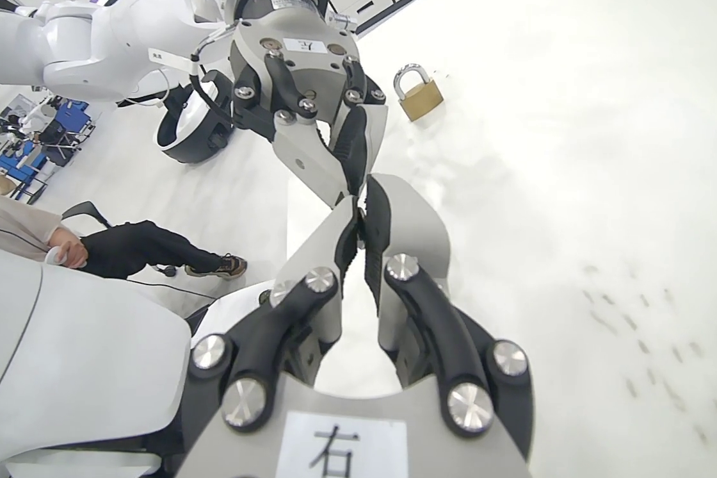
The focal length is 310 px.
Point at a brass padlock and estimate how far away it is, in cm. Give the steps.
Location: (422, 98)
Opposite edges: (399, 99), (433, 80)
Size in the image = √((433 − 399)² + (99 − 80)²) = 39 px
Physical size ≈ 4.1 cm
Depth = focal length × physical size / size in the image = 310 × 4.1 / 39 = 32.6 cm
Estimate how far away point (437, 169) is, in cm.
30.9
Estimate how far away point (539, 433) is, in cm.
16.8
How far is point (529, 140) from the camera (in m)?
0.269
